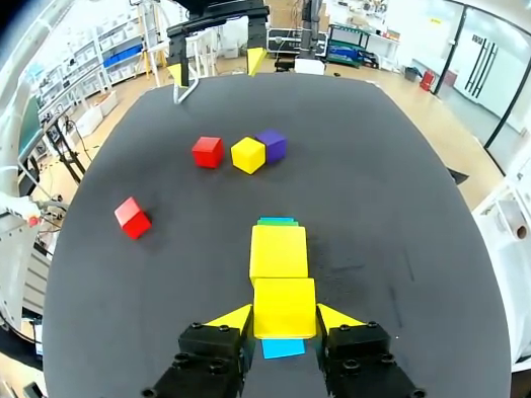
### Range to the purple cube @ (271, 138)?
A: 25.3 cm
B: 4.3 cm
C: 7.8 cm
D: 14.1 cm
A

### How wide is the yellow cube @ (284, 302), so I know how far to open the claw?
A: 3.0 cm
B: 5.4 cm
A

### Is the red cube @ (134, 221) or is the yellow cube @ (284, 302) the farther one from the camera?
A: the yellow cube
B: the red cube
B

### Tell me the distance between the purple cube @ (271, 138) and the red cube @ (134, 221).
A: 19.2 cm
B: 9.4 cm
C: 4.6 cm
A

